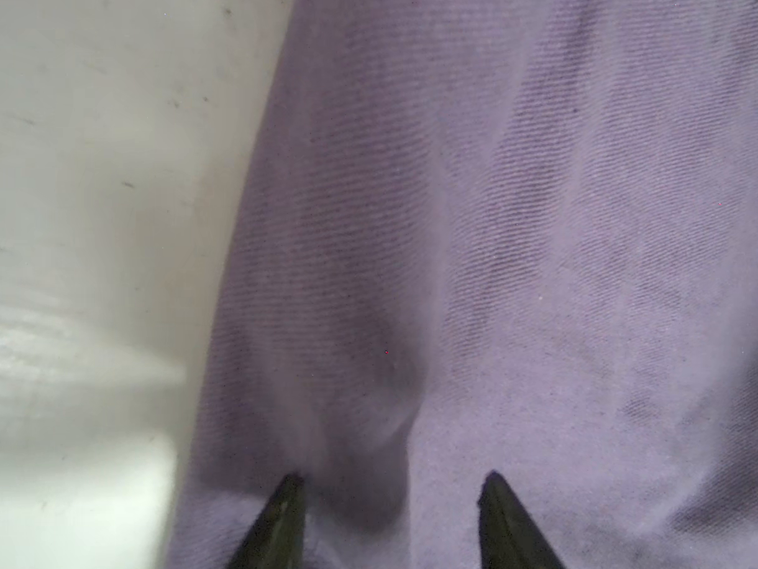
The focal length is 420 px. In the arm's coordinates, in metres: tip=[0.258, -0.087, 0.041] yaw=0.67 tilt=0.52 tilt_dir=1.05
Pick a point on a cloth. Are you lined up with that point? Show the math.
Cloth: pixel (506, 213)
Going straight down, the gripper lands at: (344, 417)
Offset right in the picture ≈ 0.041 m
Offset up in the picture ≈ 0.055 m
Picture right, in the arm's axes = (cos(yaw), sin(yaw)) = (cos(0.67), sin(0.67)) = (0.784, 0.621)
Picture up, in the arm's axes = (-sin(yaw), cos(yaw)) = (-0.621, 0.784)
Move = offset right × picture right + offset up × picture up = 0.041 × (0.784, 0.621) + 0.055 × (-0.621, 0.784) = (-0.002, 0.069) m
New position = tip + move = (0.258, -0.087) + (-0.002, 0.069) = (0.256, -0.018) m
Distance to move = √((-0.002)² + 0.069²) = 0.069 m
Lined up (within 0.02 m)? 0.069 ≥ 0.02, so no
